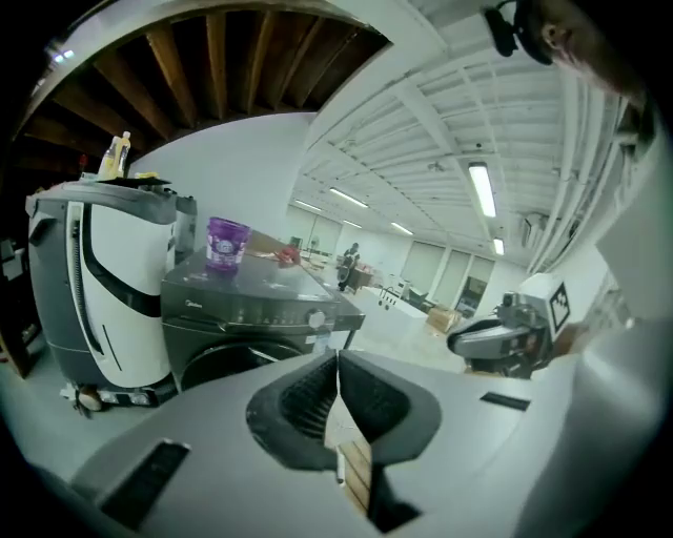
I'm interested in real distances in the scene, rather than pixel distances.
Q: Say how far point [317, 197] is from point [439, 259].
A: 487.5 cm.
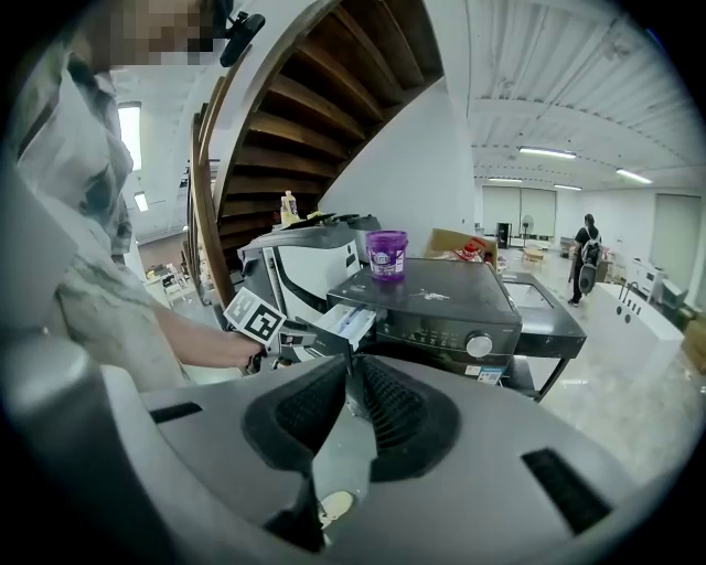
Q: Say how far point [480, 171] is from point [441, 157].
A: 427.6 cm.
